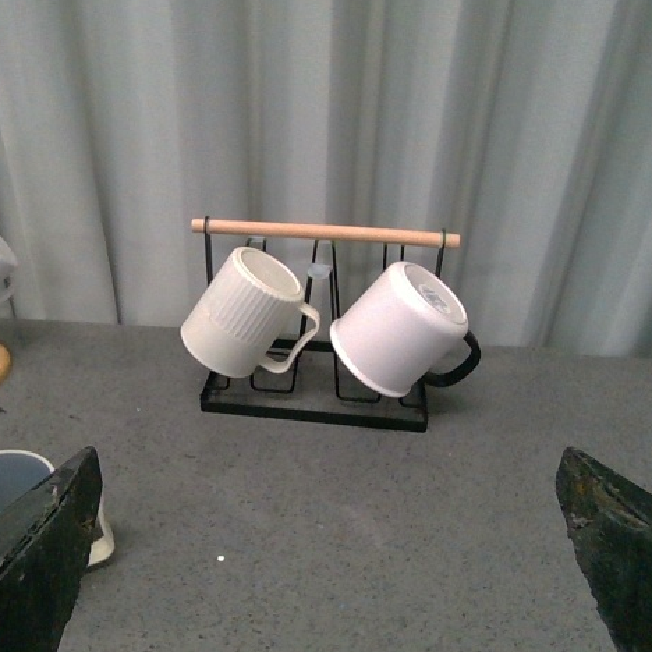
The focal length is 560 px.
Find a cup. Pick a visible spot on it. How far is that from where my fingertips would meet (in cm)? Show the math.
Where the fingertips would meet: pixel (316, 461), depth ≈ 10.0 cm
Cup: pixel (251, 301), depth ≈ 47.2 cm
Forward = object depth - fingertip depth = 47.2 - 10.0 = 37.2 cm
Right of the fingertips ≈ -2.6 cm
Down from the fingertips ≈ -5.3 cm
Straight-line distance = √(forward² + right² + down²) = √(37.2² + (-2.6)² + (-5.3)²) = 37.7 cm
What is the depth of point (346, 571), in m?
0.402
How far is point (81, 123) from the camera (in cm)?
59.0
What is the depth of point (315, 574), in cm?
39.9
